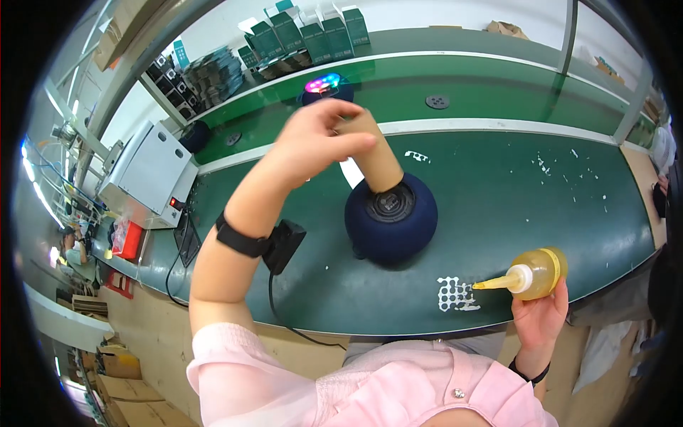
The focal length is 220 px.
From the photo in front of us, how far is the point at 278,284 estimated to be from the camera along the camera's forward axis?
0.364 m

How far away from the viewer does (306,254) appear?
1.239 feet

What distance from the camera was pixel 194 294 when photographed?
0.204 m

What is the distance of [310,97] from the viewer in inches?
18.31

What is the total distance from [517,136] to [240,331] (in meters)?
0.630

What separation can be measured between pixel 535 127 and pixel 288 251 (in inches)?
25.47

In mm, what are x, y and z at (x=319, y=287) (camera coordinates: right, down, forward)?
(-53, 120, 348)

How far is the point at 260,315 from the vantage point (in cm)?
36.2

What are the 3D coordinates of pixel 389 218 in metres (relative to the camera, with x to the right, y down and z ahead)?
(0.048, 0.004, 0.273)

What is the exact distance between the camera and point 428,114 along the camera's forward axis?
75.7cm

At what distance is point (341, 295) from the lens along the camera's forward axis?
0.333 m

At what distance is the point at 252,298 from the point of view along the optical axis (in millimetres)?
369

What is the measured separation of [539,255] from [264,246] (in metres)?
0.322

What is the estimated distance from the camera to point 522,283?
0.159 metres

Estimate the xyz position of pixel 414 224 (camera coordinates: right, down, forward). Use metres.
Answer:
(0.081, 0.011, 0.272)
